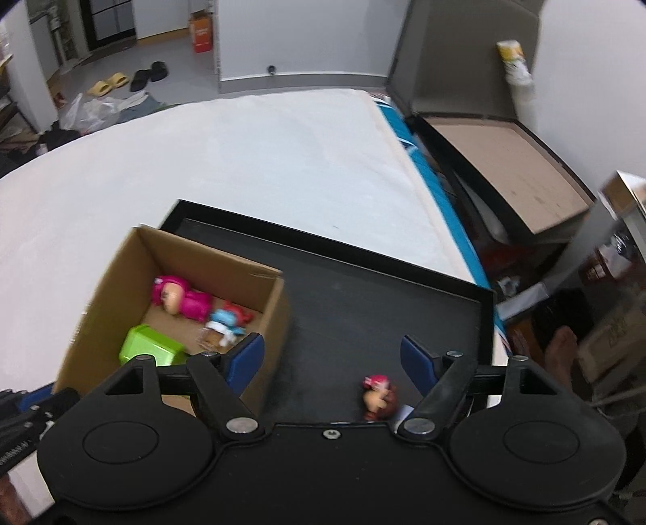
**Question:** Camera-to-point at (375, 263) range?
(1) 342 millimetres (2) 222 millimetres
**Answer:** 1

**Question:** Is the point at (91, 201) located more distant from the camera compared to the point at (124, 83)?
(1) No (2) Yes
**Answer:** 1

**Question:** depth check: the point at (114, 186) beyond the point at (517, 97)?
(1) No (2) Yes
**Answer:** 1

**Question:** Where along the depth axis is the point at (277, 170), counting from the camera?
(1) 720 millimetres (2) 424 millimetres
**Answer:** 2

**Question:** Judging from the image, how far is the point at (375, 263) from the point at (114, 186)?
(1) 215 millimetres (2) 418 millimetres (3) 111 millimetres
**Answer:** 2

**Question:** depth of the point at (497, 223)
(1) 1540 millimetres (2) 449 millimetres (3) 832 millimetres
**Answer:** 2

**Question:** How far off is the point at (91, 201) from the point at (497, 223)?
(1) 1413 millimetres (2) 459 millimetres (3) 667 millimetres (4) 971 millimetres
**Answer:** 3

